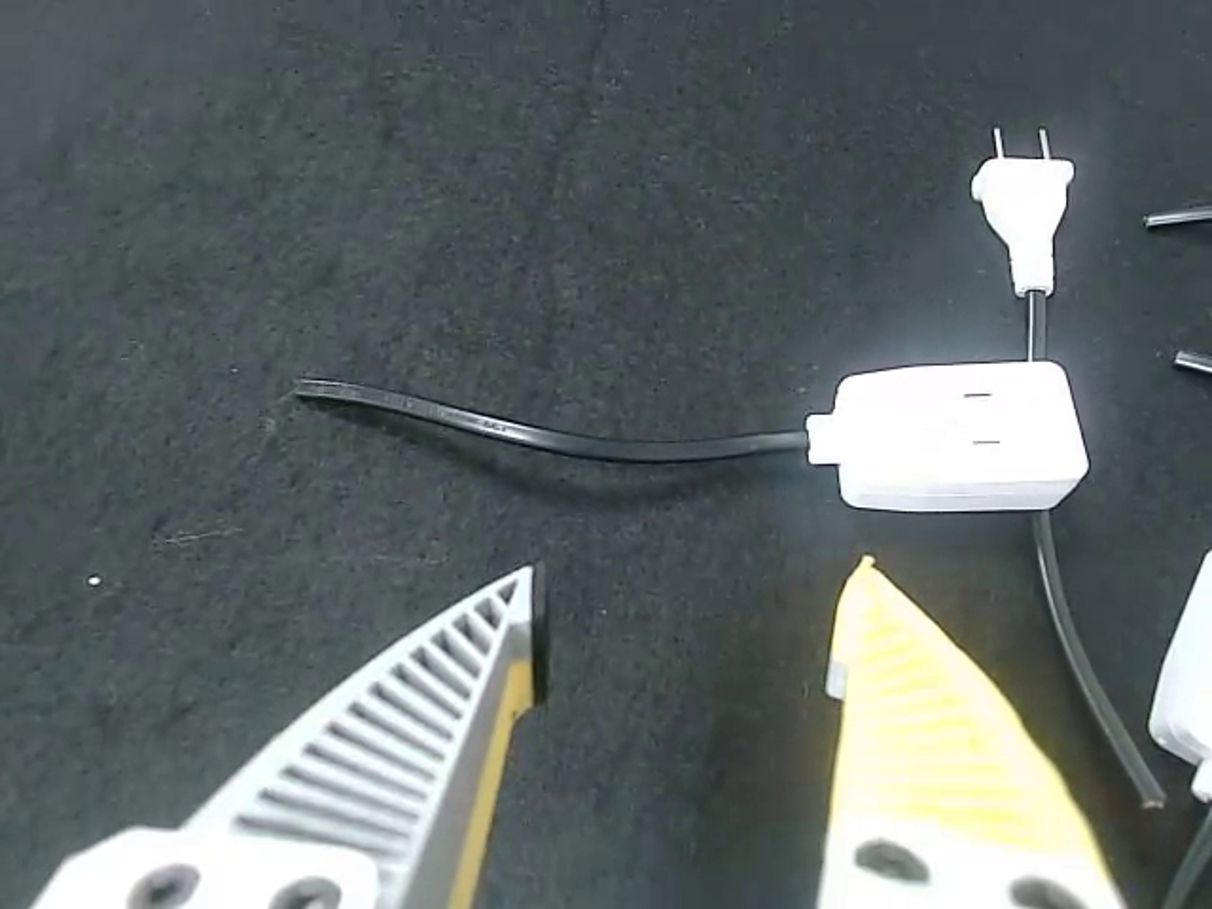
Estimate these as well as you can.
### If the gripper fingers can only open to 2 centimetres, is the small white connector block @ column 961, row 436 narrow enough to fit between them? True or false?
False

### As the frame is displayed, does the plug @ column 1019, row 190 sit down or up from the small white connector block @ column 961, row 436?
up

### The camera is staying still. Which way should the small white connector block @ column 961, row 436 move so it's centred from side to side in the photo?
left

